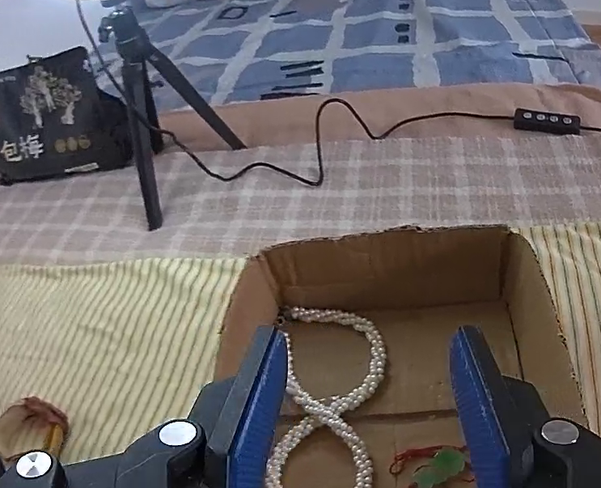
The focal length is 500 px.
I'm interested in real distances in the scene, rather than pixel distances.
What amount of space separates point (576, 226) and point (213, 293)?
280mm

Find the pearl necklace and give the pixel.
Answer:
(326, 425)

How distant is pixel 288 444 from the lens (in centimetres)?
26.6

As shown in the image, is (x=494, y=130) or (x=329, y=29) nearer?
(x=494, y=130)

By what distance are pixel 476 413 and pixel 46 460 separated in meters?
0.08

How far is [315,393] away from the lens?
11.43 inches

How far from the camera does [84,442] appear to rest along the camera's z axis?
0.30 metres

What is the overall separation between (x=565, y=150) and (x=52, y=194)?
558 millimetres

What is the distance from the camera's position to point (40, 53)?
866 mm

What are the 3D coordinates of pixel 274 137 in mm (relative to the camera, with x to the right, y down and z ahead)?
(-29, -112, 520)

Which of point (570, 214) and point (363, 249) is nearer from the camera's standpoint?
point (363, 249)

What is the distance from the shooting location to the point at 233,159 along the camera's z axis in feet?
1.65

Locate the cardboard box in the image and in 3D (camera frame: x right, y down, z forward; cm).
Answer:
(529,286), at (12.7, 2.6, 25.8)

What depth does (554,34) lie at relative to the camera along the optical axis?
2.089ft

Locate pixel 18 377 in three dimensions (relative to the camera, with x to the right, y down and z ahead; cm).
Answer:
(-23.4, 11.1, 35.2)

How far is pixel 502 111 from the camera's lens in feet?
1.55

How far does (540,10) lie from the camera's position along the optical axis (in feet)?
2.38

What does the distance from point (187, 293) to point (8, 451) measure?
188 millimetres

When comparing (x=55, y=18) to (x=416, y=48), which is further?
(x=55, y=18)
